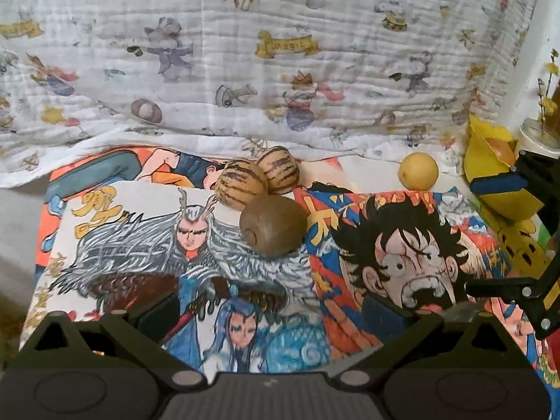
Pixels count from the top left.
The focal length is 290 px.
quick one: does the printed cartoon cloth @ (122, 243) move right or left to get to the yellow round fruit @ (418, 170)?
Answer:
Right
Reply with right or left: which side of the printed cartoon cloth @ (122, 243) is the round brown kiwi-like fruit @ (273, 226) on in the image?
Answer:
Right
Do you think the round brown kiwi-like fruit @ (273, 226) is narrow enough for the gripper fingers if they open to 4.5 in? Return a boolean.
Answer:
True
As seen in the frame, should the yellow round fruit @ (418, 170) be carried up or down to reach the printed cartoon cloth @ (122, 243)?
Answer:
Down
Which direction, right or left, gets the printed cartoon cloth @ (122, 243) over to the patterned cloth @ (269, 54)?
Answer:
Right
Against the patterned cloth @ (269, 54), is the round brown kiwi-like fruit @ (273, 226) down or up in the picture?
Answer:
Down
